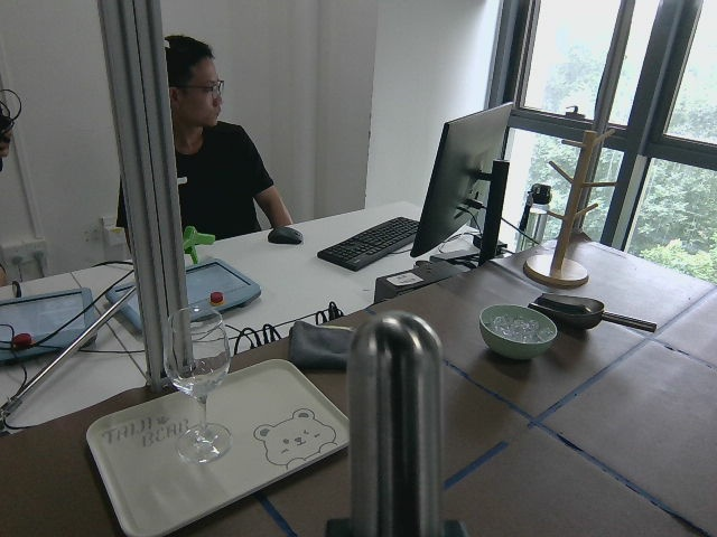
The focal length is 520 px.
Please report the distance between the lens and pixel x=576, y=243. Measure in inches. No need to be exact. Roughly 58 in.
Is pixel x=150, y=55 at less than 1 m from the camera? Yes.
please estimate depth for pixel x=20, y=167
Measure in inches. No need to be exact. Close to 91 in.
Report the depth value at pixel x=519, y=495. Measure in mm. 654 mm.
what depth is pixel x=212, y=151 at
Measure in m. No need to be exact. Its depth is about 1.73 m.
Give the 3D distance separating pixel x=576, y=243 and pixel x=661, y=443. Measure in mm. Around 807 mm.
